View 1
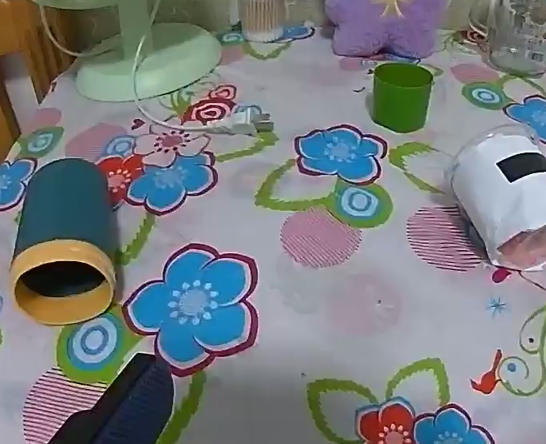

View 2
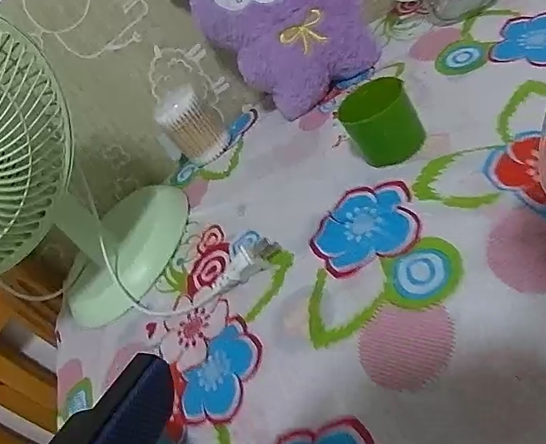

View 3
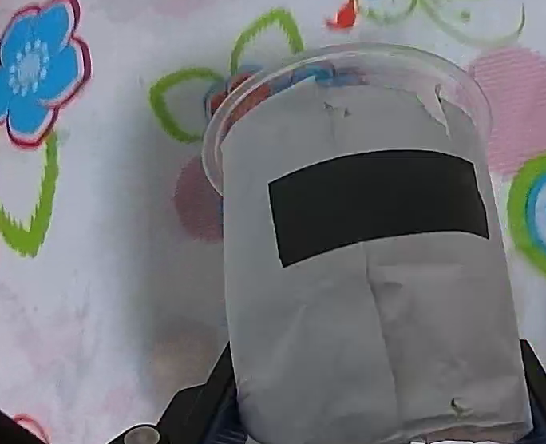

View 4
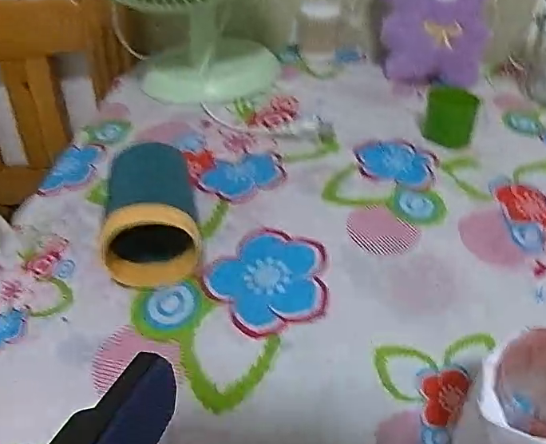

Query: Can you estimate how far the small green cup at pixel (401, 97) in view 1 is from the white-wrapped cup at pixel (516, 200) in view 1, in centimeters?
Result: Close to 16.2 centimetres.
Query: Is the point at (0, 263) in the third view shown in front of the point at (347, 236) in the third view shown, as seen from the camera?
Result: no
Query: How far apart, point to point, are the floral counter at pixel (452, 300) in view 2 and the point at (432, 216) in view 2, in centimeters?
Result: Straight line: 6.4 centimetres.
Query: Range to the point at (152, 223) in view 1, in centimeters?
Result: Close to 34.9 centimetres.
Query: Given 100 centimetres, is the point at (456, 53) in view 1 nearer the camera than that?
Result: yes
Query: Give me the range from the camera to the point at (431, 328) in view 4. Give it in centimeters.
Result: 28.2 centimetres, roughly.
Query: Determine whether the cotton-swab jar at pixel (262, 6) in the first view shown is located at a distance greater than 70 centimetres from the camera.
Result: no
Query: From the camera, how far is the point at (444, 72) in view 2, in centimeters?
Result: It's 38.1 centimetres away.
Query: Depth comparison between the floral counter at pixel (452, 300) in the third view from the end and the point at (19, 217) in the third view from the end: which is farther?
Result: The point at (19, 217) in the third view from the end is further away.
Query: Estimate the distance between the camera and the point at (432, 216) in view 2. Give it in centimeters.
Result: Looks like 28.6 centimetres.
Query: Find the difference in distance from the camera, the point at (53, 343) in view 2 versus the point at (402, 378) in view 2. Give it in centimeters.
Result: 34.7 centimetres farther.
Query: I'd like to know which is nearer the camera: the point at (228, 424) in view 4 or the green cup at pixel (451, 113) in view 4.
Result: Should be the point at (228, 424) in view 4.
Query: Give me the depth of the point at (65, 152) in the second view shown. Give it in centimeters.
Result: It's roughly 35.7 centimetres from the lens.
